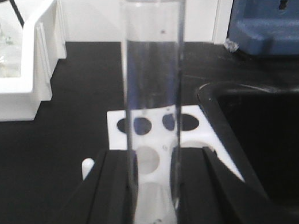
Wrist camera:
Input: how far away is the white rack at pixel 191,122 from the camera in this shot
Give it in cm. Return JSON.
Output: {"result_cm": 35.4}
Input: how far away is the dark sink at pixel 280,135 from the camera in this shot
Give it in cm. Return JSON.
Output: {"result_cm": 47.4}
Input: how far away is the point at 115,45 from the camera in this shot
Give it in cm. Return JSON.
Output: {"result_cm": 57.0}
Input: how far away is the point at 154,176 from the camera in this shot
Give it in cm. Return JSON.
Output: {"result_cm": 10.1}
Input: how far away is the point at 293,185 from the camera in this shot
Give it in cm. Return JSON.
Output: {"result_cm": 54.2}
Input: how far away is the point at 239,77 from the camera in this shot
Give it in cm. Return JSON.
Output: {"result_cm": 46.6}
